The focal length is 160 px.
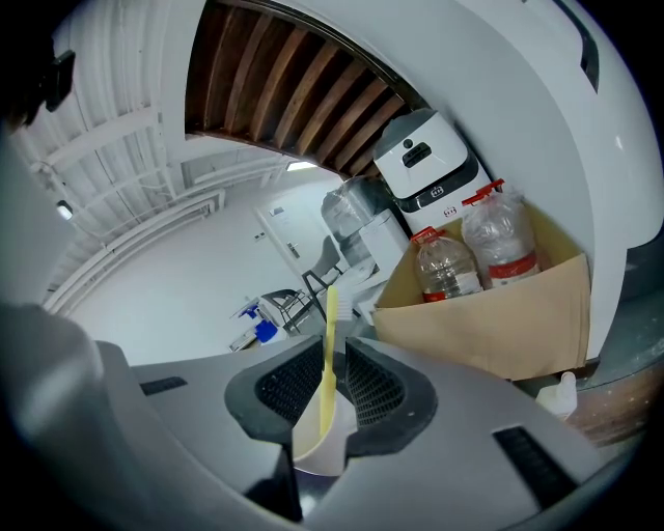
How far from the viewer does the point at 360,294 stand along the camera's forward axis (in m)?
1.057

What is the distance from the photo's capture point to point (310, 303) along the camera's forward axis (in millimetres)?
2424

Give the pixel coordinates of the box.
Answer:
(498, 311)

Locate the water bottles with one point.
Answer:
[448,264]

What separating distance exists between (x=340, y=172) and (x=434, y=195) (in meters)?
1.653

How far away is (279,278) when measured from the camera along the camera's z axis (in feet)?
8.535

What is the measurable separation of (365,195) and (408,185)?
0.481 m

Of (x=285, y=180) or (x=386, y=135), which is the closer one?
(x=386, y=135)

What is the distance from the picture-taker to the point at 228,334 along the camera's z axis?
190.5cm

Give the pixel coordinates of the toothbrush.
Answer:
(329, 353)

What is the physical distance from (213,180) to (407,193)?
2.317 meters

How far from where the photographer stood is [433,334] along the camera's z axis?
0.342 m

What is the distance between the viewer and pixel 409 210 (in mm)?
886

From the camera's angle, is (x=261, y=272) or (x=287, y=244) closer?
(x=261, y=272)

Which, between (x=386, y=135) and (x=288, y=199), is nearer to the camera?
(x=386, y=135)

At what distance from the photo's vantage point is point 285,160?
2.458m

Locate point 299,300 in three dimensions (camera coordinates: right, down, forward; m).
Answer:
(-0.513, 0.604, 2.348)

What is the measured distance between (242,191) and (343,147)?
6.779ft

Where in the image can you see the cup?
(316,451)

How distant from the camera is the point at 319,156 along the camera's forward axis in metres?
1.774

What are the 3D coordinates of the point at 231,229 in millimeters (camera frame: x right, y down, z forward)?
(-1694, -529, 2350)
